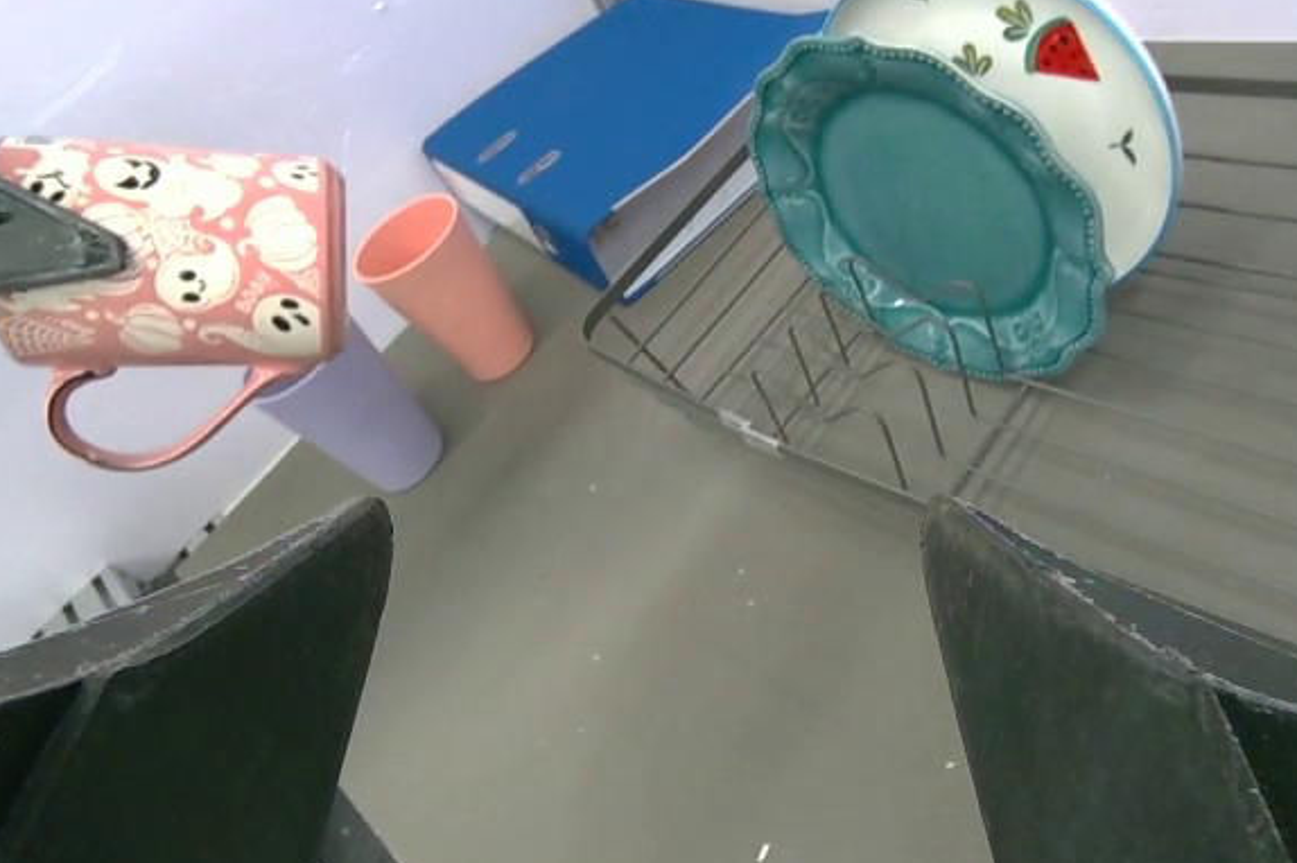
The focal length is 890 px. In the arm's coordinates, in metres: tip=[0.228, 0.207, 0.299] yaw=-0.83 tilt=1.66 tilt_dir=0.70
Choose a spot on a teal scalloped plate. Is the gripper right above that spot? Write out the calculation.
Teal scalloped plate: at (950, 211)
Where the gripper would land: below the picture
Offset right in the picture ≈ 0.080 m
Offset up in the picture ≈ 0.294 m
Picture right, in the arm's axes = (cos(yaw), sin(yaw)) = (cos(-0.83), sin(-0.83)) = (0.675, -0.738)
Picture up, in the arm's axes = (-sin(yaw), cos(yaw)) = (0.738, 0.675)
Move = offset right × picture right + offset up × picture up = 0.080 × (0.675, -0.738) + 0.294 × (0.738, 0.675) = (0.271, 0.139) m
Target = tip + move = (0.228, 0.207) + (0.271, 0.139) = (0.499, 0.346) m
Length of the move = √(0.271² + 0.139²) = 0.305 m
Lined up (within 0.02 m)? 0.305 ≥ 0.02, so no
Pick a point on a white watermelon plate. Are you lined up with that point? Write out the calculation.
White watermelon plate: at (1040, 30)
Where the gripper would land: below the picture
Offset right in the picture ≈ 0.138 m
Offset up in the picture ≈ 0.303 m
Picture right, in the arm's axes = (cos(yaw), sin(yaw)) = (cos(-0.83), sin(-0.83)) = (0.675, -0.738)
Picture up, in the arm's axes = (-sin(yaw), cos(yaw)) = (0.738, 0.675)
Move = offset right × picture right + offset up × picture up = 0.138 × (0.675, -0.738) + 0.303 × (0.738, 0.675) = (0.317, 0.103) m
Target = tip + move = (0.228, 0.207) + (0.317, 0.103) = (0.545, 0.310) m
Length of the move = √(0.317² + 0.103²) = 0.333 m
Lined up (within 0.02 m)? 0.333 ≥ 0.02, so no
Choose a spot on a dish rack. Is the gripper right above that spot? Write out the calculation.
Dish rack: at (859, 414)
Where the gripper would land: below the picture
Offset right in the picture ≈ 0.002 m
Offset up in the picture ≈ 0.276 m
Picture right, in the arm's axes = (cos(yaw), sin(yaw)) = (cos(-0.83), sin(-0.83)) = (0.675, -0.738)
Picture up, in the arm's axes = (-sin(yaw), cos(yaw)) = (0.738, 0.675)
Move = offset right × picture right + offset up × picture up = 0.002 × (0.675, -0.738) + 0.276 × (0.738, 0.675) = (0.205, 0.185) m
Target = tip + move = (0.228, 0.207) + (0.205, 0.185) = (0.433, 0.392) m
Length of the move = √(0.205² + 0.185²) = 0.276 m
Lined up (within 0.02 m)? 0.276 ≥ 0.02, so no
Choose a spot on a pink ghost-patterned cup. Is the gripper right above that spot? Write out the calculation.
Pink ghost-patterned cup: at (170, 254)
Where the gripper would land: below the picture
Offset right in the picture ≈ -0.192 m
Offset up in the picture ≈ 0.171 m
Picture right, in the arm's axes = (cos(yaw), sin(yaw)) = (cos(-0.83), sin(-0.83)) = (0.675, -0.738)
Picture up, in the arm's axes = (-sin(yaw), cos(yaw)) = (0.738, 0.675)
Move = offset right × picture right + offset up × picture up = -0.192 × (0.675, -0.738) + 0.171 × (0.738, 0.675) = (-0.003, 0.257) m
Target = tip + move = (0.228, 0.207) + (-0.003, 0.257) = (0.225, 0.464) m
Length of the move = √((-0.003)² + 0.257²) = 0.257 m
Lined up (within 0.02 m)? 0.257 ≥ 0.02, so no
